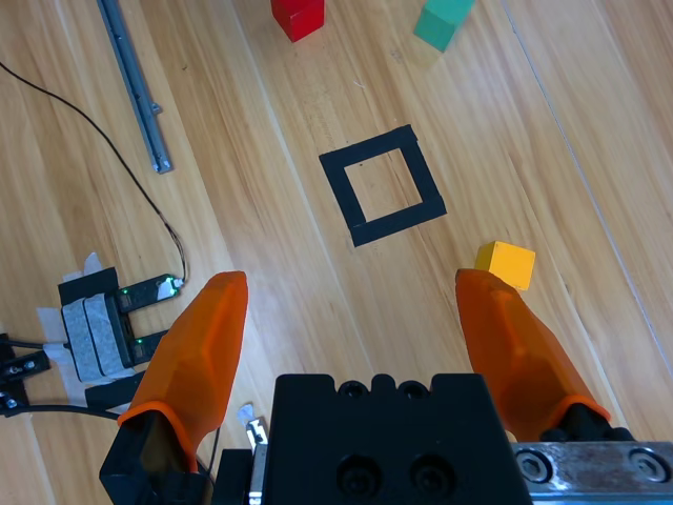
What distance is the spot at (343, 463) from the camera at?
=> I'd say 6.7 cm.
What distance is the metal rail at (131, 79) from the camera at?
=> I'd say 40.8 cm.
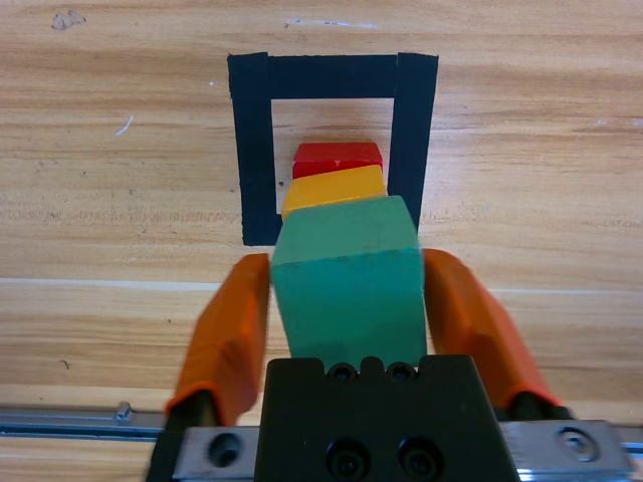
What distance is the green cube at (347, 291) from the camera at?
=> I'd say 11.0 cm.
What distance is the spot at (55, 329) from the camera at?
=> I'd say 26.9 cm.
